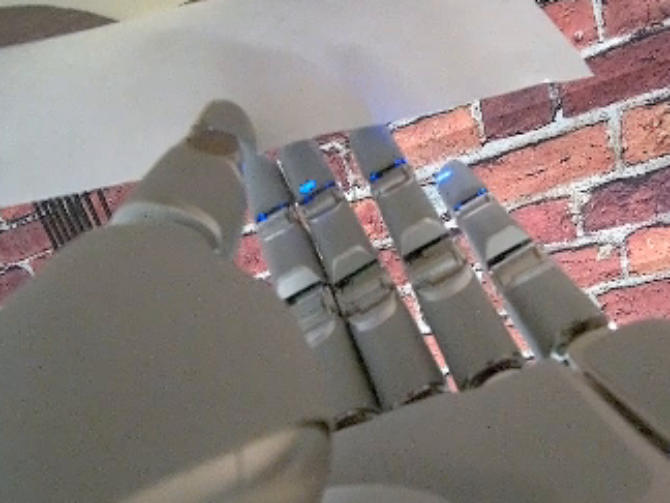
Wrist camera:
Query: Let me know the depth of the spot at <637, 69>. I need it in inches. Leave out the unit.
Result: 21.1
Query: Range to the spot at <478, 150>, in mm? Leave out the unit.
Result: 596
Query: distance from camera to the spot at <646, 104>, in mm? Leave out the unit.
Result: 543
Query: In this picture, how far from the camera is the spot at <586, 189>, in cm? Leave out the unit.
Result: 58.3
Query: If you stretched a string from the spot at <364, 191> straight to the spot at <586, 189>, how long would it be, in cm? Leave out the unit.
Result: 29.3
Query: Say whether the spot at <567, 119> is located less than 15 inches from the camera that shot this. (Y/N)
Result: N
